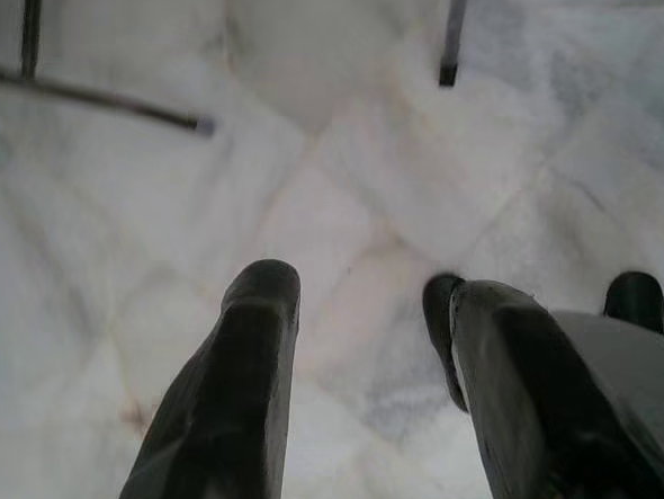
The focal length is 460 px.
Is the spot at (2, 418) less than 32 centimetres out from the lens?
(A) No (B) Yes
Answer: (A) No
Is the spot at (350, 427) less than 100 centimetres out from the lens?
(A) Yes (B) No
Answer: (A) Yes
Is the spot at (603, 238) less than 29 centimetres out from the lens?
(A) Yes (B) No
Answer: (B) No
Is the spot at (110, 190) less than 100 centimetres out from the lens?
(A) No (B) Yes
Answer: (B) Yes
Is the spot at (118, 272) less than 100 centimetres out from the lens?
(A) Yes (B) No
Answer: (A) Yes
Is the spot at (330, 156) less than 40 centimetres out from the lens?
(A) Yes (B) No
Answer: (B) No
